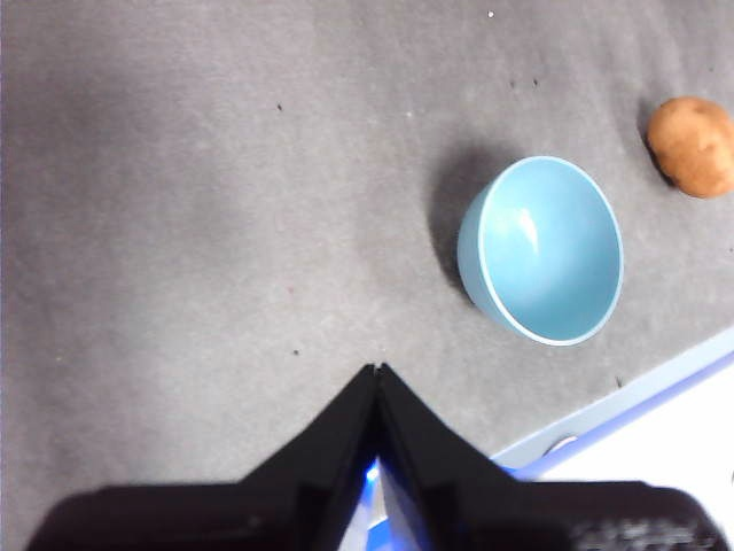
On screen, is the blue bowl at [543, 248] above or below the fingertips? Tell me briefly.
The blue bowl at [543, 248] appears above the fingertips in the shot.

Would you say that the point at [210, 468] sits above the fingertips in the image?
No.

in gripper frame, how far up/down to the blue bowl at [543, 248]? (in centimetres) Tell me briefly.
Move the gripper 4.5 centimetres down.

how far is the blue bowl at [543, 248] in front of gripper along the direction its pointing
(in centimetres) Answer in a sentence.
Ignoring sideways offset, the blue bowl at [543, 248] is ahead of the fingertips along the gripper's axis by 26.4 centimetres.

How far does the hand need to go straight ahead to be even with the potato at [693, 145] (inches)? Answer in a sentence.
Looking down the gripper's axis, the fingertips are behind the potato at [693, 145] by 13.4 inches.

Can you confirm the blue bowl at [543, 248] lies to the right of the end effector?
yes

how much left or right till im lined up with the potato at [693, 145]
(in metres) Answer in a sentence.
For the fingers to line up with the potato at [693, 145], the hand should shift 0.263 metres to the right.

